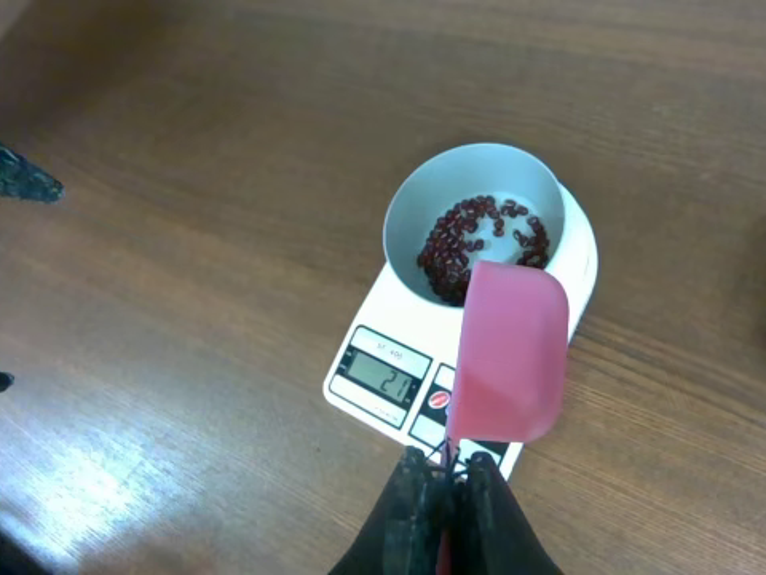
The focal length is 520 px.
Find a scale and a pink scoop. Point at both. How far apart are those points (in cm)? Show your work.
Scale: at (388, 384), depth ≈ 37.8 cm
Pink scoop: at (513, 352), depth ≈ 10.5 cm
Gap across the image ≈ 8.4 cm
Depth gap = 37.8 - 10.5 = 27.3 cm
Distance = √(gap across the image² + depth gap²) = √(8.4² + 27.3²) = 28.6 cm
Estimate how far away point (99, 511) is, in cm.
41.7
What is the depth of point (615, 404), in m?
0.350
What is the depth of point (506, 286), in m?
0.110
